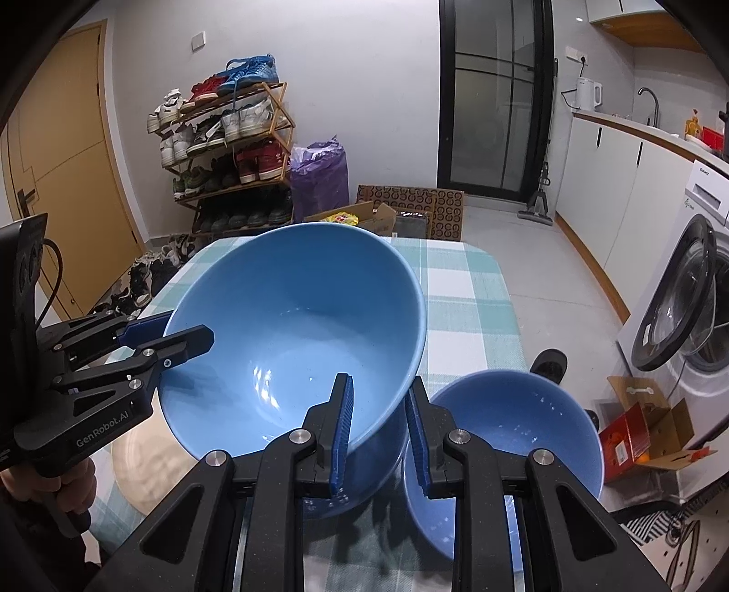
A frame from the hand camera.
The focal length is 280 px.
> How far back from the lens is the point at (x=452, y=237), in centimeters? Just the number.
123.9
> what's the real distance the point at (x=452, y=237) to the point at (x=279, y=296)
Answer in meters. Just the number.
1.163
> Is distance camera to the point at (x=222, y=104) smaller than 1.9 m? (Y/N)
Y.
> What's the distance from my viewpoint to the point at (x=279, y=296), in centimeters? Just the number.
21.3
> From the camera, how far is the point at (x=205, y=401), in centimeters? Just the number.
15.2
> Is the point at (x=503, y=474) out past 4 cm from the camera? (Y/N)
Y.
